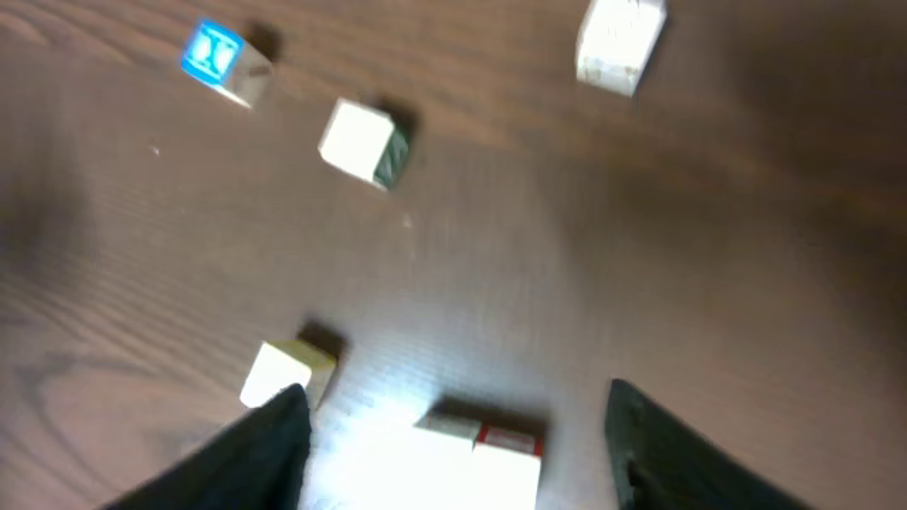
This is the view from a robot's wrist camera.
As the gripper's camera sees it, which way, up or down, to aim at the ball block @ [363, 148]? up
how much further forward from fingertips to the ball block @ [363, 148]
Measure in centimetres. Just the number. 15.5
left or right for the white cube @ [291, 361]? left
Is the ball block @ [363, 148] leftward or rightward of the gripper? left
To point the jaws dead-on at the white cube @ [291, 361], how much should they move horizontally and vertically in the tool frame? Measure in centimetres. left by 7.9, down by 7.2
